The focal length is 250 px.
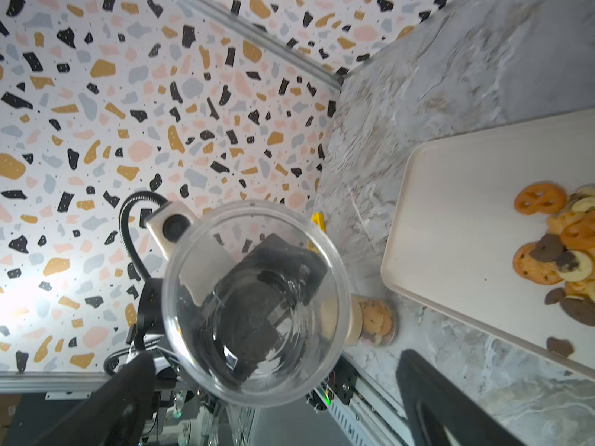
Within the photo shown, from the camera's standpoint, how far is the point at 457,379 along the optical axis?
0.377 metres

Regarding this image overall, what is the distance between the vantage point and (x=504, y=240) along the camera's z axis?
0.364m

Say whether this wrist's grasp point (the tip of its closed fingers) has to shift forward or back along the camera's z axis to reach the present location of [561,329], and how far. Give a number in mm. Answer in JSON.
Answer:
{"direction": "forward", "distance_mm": 207}

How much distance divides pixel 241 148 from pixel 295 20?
359 millimetres

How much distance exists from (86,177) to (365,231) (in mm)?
733

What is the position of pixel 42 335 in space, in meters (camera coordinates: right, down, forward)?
(-0.668, 0.275, 0.598)

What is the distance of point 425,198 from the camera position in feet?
1.572

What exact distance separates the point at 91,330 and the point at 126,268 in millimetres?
181

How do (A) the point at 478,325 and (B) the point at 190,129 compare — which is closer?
(A) the point at 478,325

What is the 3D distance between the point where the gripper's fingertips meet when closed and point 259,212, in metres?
0.066

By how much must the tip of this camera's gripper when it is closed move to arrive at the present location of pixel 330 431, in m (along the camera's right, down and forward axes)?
(0.077, 0.373, 0.459)

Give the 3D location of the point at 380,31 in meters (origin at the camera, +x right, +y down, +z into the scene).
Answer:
(0.212, -0.465, 0.666)

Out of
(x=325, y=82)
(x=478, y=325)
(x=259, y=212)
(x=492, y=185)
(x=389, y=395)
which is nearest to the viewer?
(x=259, y=212)

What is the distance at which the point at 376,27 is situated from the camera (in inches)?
26.07

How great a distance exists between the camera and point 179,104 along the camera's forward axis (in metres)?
0.699

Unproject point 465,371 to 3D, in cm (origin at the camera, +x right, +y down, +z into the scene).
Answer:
(23.1, 19.3, 37.1)

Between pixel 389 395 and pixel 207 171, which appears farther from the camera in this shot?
pixel 207 171

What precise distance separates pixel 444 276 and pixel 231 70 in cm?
75.0

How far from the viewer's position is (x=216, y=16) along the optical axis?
695 millimetres

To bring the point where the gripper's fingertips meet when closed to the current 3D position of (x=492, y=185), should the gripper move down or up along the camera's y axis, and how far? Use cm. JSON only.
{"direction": "up", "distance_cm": 10.2}

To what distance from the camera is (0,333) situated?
560mm

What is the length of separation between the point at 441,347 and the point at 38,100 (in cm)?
99.1

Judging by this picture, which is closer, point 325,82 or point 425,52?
point 425,52

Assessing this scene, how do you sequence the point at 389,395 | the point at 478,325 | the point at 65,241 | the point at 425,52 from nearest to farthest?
the point at 478,325
the point at 389,395
the point at 425,52
the point at 65,241

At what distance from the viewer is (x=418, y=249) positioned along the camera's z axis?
1.541ft

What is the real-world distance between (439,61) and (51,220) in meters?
0.971

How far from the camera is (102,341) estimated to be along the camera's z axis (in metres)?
0.661
